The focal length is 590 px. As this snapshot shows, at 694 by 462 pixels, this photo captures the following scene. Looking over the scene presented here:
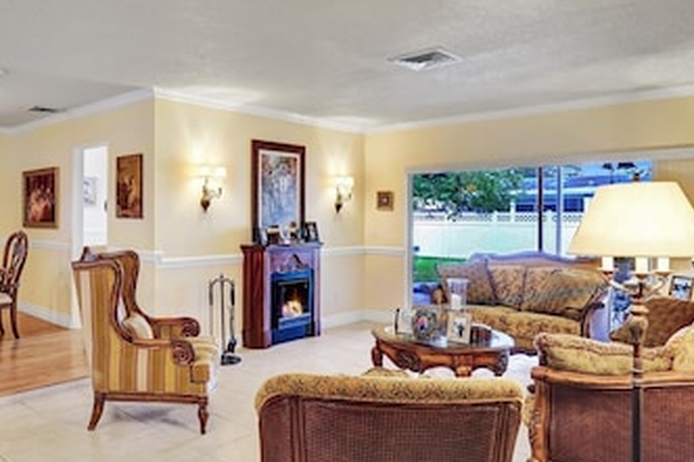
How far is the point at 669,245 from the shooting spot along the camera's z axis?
240 centimetres

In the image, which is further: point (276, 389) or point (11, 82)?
point (11, 82)

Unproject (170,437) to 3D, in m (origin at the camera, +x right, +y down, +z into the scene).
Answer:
(-1.07, 1.24, 3.44)

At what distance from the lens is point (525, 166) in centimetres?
662

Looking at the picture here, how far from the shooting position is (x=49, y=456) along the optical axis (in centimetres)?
303

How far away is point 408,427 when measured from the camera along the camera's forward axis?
1792 mm

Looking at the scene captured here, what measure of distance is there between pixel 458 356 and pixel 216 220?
284 centimetres

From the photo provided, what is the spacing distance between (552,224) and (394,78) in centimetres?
409

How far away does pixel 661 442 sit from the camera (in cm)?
287

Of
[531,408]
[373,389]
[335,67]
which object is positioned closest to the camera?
[373,389]

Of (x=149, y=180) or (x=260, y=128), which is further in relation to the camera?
(x=260, y=128)

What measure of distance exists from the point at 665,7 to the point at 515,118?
303 cm

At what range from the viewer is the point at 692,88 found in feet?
18.8

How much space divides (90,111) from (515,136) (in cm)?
443

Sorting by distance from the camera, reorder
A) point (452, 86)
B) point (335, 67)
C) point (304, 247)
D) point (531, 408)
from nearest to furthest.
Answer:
point (531, 408), point (335, 67), point (452, 86), point (304, 247)

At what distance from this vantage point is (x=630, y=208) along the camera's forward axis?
2.49 metres

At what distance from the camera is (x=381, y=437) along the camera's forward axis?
70.8 inches

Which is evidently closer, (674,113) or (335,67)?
(335,67)

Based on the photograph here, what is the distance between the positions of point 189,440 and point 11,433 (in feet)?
3.58

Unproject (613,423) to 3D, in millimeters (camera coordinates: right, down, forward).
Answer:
(1116, 838, 2941)

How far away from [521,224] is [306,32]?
6.24 meters

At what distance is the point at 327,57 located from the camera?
4248 millimetres

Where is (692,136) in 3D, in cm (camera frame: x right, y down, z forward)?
(283, -81, 579)
